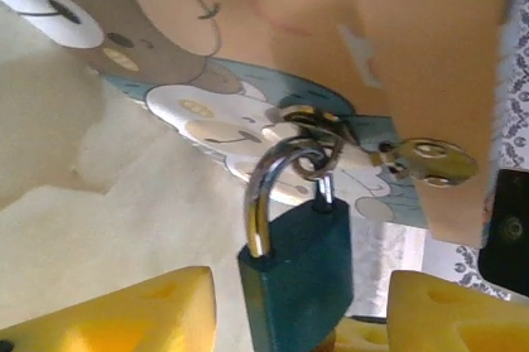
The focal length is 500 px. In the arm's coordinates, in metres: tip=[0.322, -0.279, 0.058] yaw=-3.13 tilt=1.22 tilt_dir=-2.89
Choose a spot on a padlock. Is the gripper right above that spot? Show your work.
Padlock: at (296, 265)
Going straight down, the gripper lands at: (301, 293)
Offset right in the picture ≈ -0.003 m
Offset up in the picture ≈ 0.007 m
Picture right, in the arm's axes = (cos(yaw), sin(yaw)) = (cos(-3.13), sin(-3.13)) = (-1.000, -0.012)
Picture up, in the arm's axes = (-sin(yaw), cos(yaw)) = (0.012, -1.000)
Move = offset right × picture right + offset up × picture up = -0.003 × (-1.000, -0.012) + 0.007 × (0.012, -1.000) = (0.003, -0.007) m
Target = tip + move = (0.322, -0.279) + (0.003, -0.007) = (0.325, -0.286) m
Distance to move = √(0.003² + (-0.007)²) = 0.008 m
Lined up (within 0.02 m)? 0.008 < 0.02, so yes
